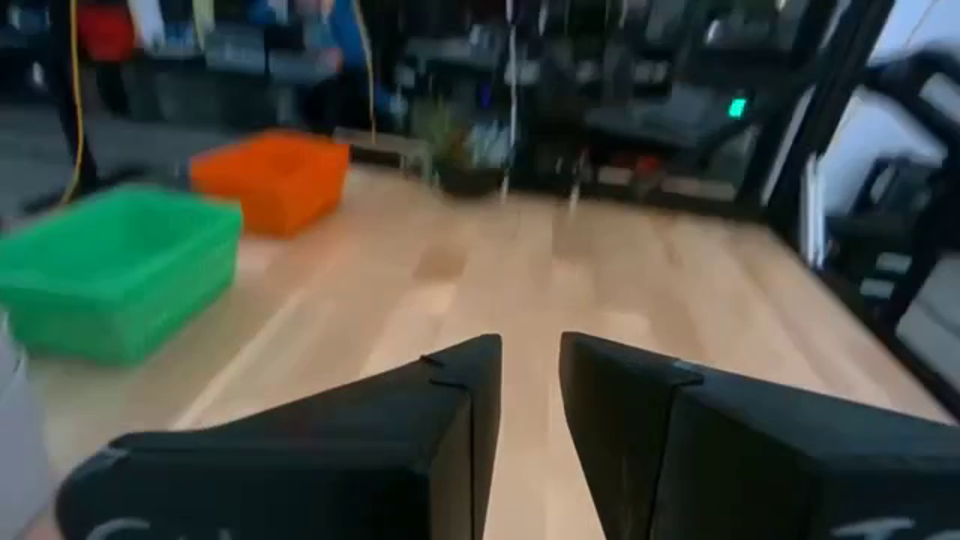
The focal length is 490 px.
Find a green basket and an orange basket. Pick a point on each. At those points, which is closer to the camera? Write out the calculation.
Green basket: at (155, 233), depth ≈ 44.1 cm
Orange basket: at (285, 189), depth ≈ 51.0 cm
Compare the depths: 44.1 < 51.0
Answer: green basket
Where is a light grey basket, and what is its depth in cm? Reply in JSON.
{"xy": [24, 462], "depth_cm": 23.5}
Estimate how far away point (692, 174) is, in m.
0.791
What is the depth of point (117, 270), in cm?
42.5
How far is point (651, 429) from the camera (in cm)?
6.3
